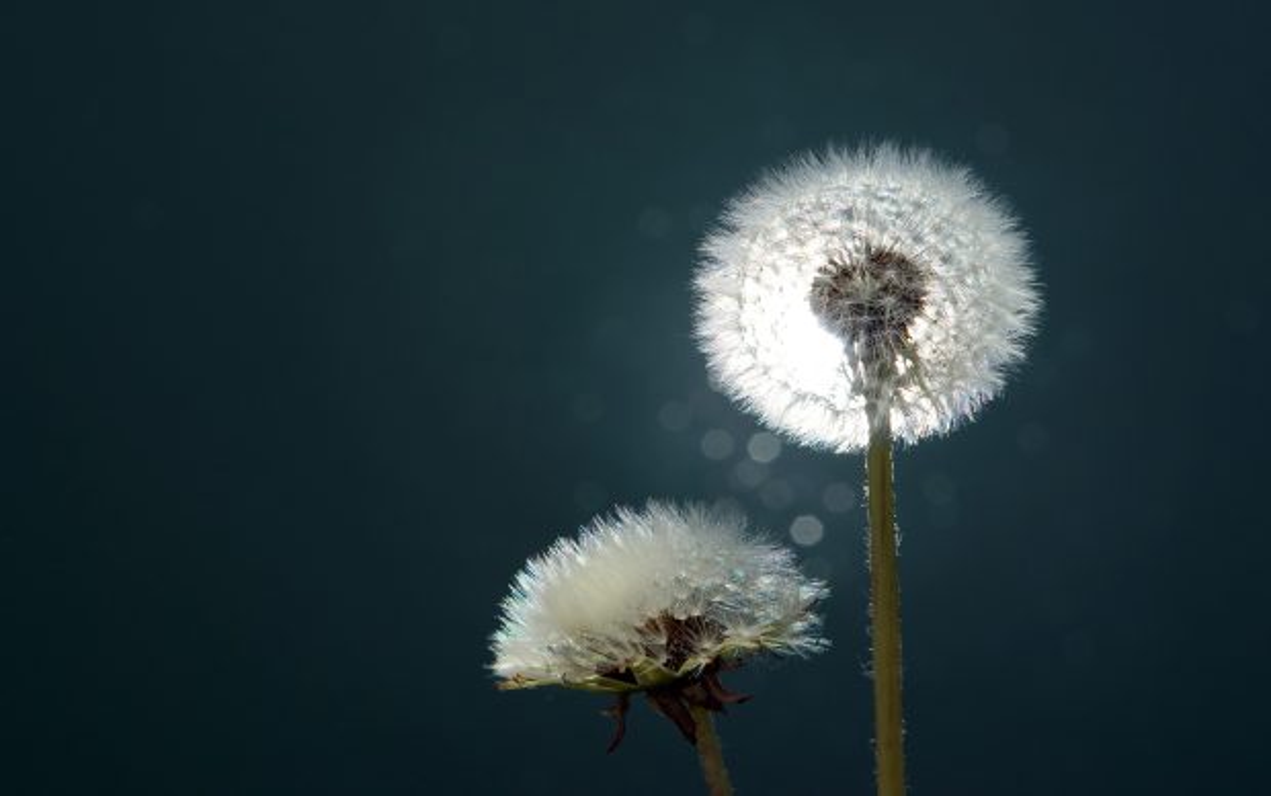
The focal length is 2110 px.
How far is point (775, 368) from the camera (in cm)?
29.2
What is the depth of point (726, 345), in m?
0.298
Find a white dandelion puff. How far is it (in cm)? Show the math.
Pixel: (864, 298)
Edges: (700, 314), (1032, 277)
Span in pixels = √((1032 − 700)² + (314 − 277)²) = 334 px
Actual span ≈ 4.5 cm
Depth = focal length × actual span / span in pixels = 2110 × 4.5 / 334 = 28.4 cm
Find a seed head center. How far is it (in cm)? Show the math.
Pixel: (870, 298)
Edges: (808, 296), (923, 298)
Span in pixels = √((923 − 808)² + (298 − 296)²) = 115 px
Actual span ≈ 1.5 cm
Depth = focal length × actual span / span in pixels = 2110 × 1.5 / 115 = 27.5 cm
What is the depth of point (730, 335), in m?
0.298
